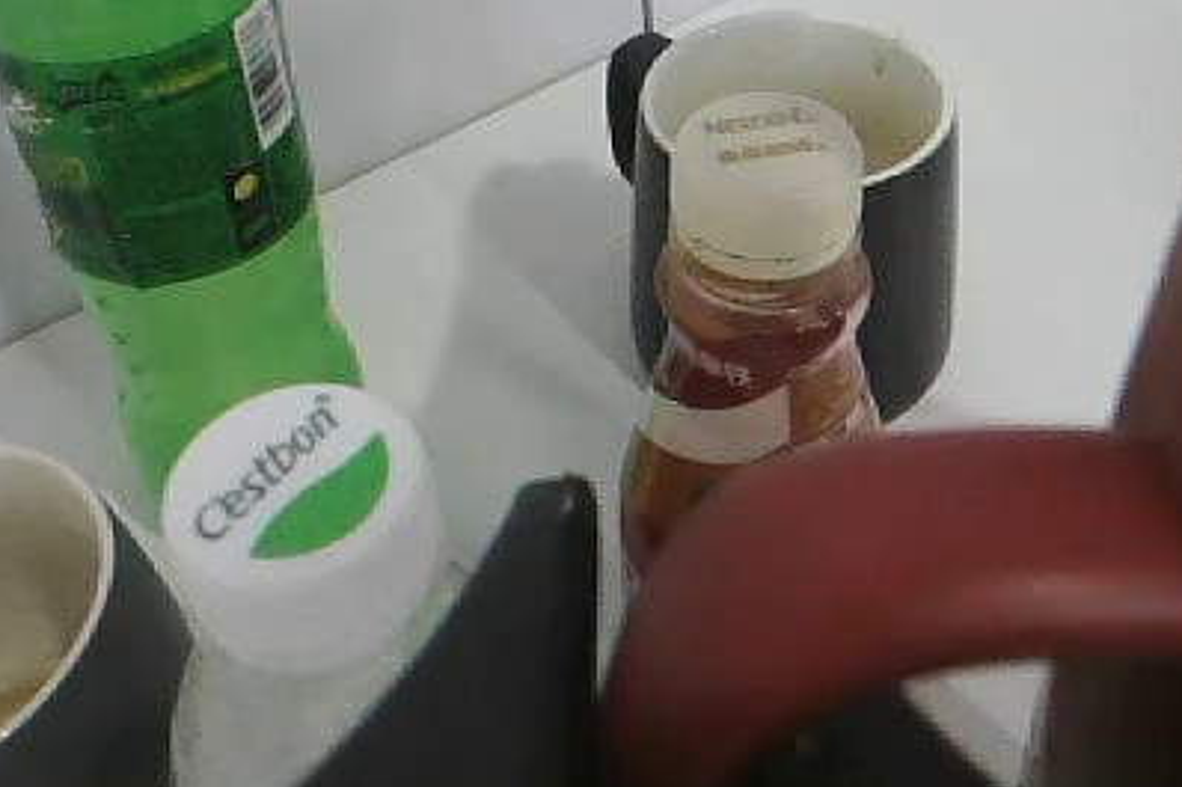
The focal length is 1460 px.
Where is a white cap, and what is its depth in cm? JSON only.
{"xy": [298, 577], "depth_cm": 16.7}
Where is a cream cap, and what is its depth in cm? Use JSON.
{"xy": [767, 194], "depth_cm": 23.5}
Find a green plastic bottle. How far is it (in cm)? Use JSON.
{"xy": [129, 108], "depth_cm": 29.0}
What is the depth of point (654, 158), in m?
0.367
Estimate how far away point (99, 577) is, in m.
0.293
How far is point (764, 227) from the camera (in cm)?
23.7
